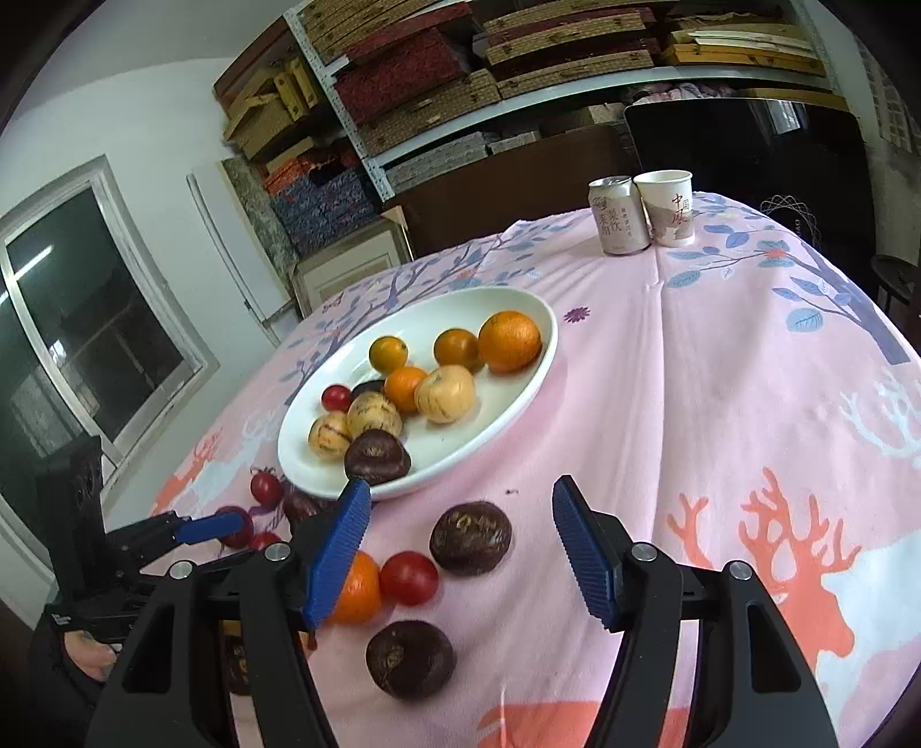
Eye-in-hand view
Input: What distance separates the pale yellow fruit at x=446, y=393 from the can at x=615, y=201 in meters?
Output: 0.301 metres
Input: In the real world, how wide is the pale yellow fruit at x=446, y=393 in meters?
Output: 0.043 metres
